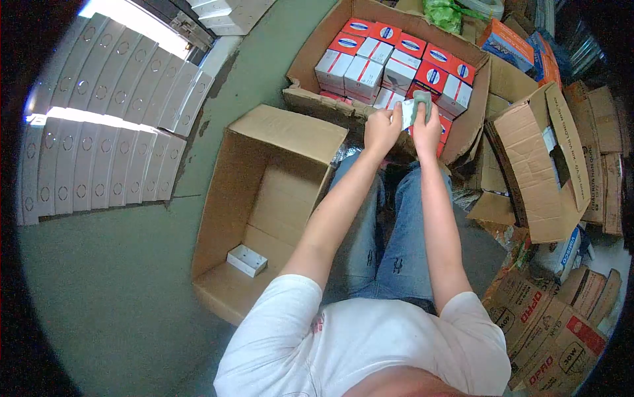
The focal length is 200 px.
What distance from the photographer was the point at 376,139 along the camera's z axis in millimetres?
376

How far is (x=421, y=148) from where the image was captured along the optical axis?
0.363 m

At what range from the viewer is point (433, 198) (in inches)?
13.96

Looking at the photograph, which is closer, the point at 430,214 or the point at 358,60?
the point at 430,214

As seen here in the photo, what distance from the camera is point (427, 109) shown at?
1.179ft

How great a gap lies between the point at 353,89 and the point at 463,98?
17.94 inches

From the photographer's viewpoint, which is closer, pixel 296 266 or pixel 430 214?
pixel 296 266

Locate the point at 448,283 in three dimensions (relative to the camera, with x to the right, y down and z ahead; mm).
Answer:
(218, 144, 299)

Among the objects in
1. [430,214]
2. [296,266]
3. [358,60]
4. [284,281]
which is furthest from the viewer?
[358,60]

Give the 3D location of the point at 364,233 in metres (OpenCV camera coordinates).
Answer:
(0.081, 0.065, 0.438)

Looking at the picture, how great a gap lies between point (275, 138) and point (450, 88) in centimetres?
70.1

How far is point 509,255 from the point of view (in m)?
0.873

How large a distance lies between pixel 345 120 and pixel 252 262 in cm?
63.9

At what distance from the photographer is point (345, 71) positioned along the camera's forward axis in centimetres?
64.8

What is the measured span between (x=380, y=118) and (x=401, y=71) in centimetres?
45.1

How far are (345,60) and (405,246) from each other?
27.30 inches

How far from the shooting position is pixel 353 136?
1.824 ft

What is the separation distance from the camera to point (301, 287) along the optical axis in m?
0.254

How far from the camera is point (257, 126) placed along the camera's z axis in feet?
1.454

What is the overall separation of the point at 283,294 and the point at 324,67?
76.3cm

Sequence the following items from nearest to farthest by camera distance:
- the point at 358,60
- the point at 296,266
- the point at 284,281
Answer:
the point at 284,281 → the point at 296,266 → the point at 358,60

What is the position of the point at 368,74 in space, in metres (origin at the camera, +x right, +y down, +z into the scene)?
(0.151, -0.484, 0.642)
